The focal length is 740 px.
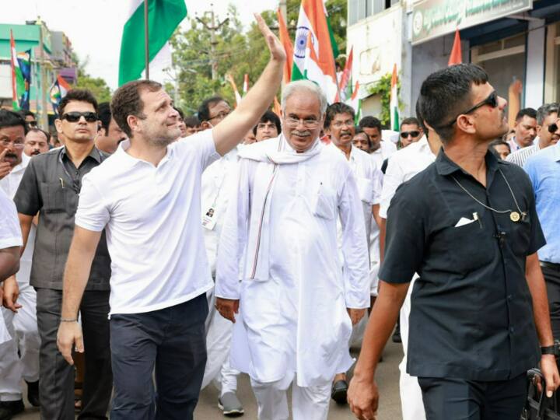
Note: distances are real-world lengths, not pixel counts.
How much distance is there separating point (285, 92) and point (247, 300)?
1264mm

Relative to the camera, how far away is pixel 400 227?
2.78 metres

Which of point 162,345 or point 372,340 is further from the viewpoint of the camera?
point 162,345

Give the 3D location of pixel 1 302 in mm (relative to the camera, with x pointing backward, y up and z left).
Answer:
(-4199, -525, 1589)

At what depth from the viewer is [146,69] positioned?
24.0 ft

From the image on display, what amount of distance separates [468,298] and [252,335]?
1890 mm

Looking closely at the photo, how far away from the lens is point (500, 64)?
64.1 ft

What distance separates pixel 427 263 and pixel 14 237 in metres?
2.11

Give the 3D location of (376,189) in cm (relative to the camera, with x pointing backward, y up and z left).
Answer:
(-712, 20, -93)

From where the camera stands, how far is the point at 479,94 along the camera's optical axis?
279 centimetres

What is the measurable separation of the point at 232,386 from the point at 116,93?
2.63m

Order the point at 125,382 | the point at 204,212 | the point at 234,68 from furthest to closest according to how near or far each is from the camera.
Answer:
the point at 234,68 > the point at 204,212 > the point at 125,382

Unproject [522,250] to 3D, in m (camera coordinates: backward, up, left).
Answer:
(-2.81, -0.16, -0.92)

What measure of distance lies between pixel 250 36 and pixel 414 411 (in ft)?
156

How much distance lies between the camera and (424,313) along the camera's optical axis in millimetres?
2812

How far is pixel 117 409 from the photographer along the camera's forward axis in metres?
3.66

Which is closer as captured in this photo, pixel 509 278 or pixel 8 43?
pixel 509 278

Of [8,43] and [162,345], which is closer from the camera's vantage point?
[162,345]

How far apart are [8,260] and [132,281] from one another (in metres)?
0.62

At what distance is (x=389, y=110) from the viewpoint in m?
24.1

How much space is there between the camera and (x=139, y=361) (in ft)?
12.1

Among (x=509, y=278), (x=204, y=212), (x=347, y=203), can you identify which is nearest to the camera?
(x=509, y=278)

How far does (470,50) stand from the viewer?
20.8 m
